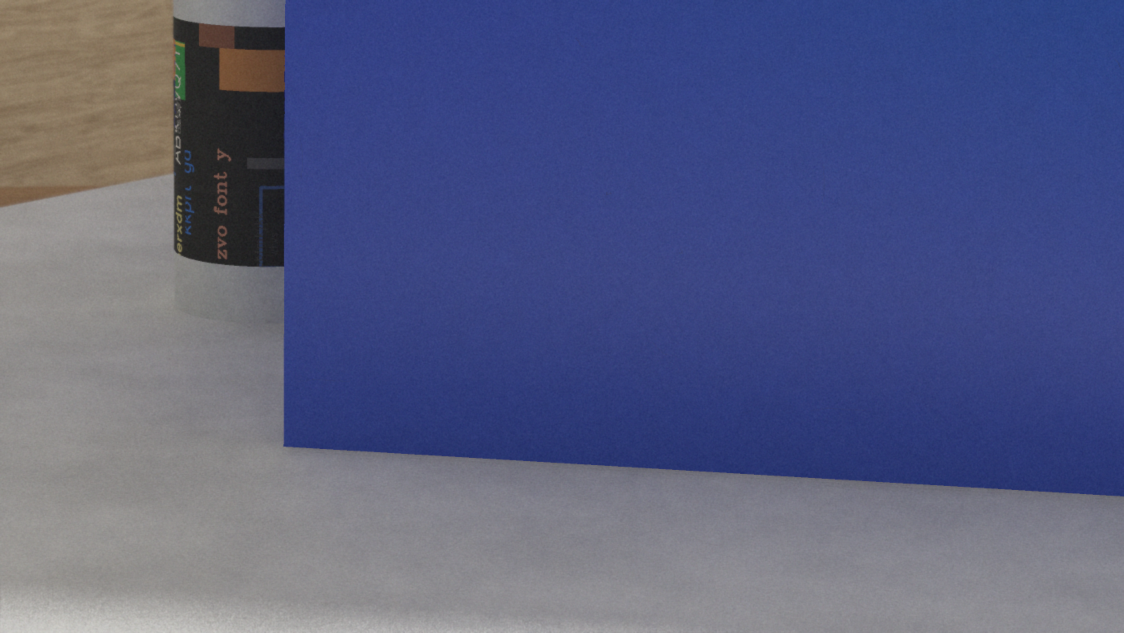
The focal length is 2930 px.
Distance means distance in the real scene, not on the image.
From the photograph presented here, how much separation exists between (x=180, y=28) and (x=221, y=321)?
0.077m

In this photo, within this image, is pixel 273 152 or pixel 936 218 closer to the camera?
pixel 936 218

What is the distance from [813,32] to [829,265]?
49 mm

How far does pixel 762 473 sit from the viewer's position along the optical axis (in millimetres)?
627

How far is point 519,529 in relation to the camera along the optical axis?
1.916 ft

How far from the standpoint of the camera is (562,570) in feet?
1.831

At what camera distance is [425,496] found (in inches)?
23.84

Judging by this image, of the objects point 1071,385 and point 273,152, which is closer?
point 1071,385

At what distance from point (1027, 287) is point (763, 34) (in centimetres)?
7.6

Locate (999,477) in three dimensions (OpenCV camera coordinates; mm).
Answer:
(93, 34, 620)

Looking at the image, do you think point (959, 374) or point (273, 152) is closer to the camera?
point (959, 374)

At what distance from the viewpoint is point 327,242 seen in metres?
0.629

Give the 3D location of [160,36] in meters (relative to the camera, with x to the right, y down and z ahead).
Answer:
(-0.412, -0.287, 3.004)

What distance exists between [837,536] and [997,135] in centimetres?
9.1

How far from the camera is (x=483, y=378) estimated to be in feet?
2.070

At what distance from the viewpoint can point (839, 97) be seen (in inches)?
23.93

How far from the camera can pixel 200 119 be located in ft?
2.474

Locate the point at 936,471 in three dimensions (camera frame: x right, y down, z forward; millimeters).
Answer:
(80, 33, 622)

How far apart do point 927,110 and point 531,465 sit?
0.374 ft

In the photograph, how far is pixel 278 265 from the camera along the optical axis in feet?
2.486

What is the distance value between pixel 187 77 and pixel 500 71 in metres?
0.163
